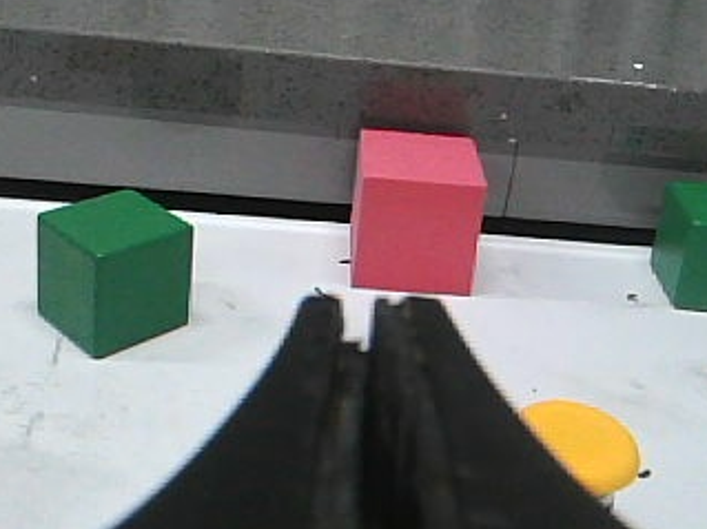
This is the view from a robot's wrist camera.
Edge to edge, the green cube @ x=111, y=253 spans 6.3cm.
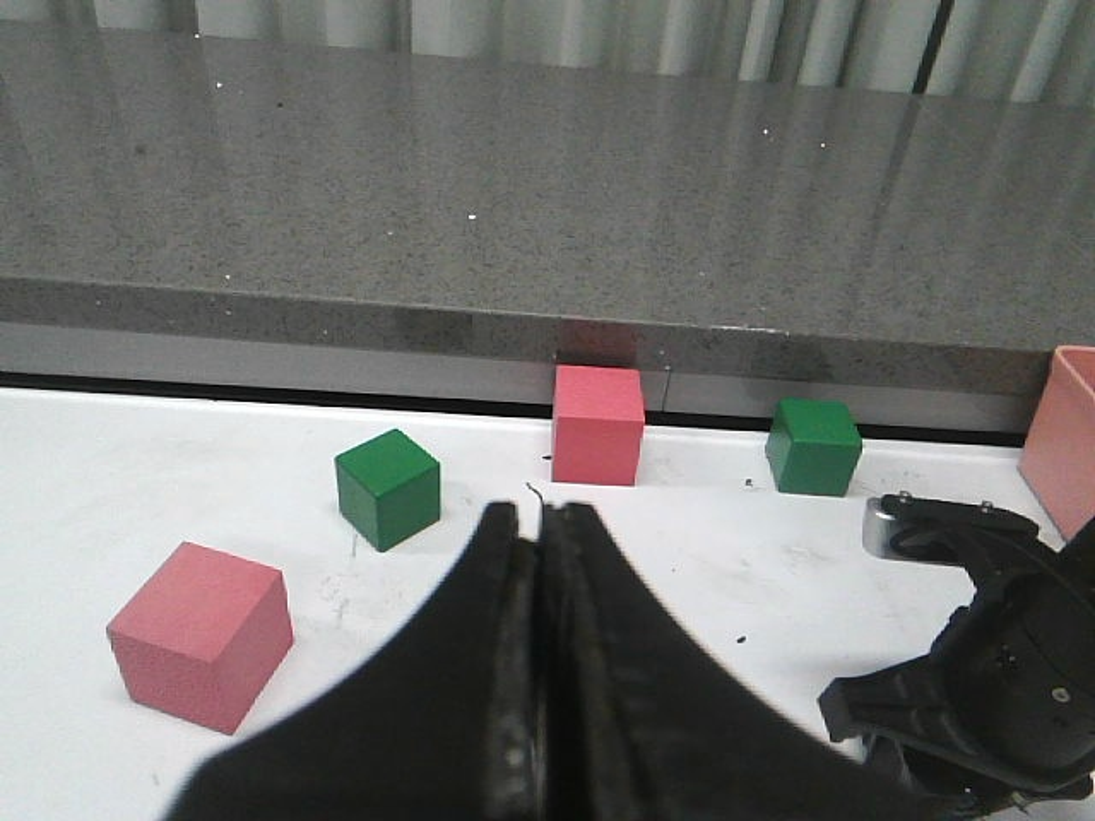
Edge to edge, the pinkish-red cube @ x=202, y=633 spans 7.9cm.
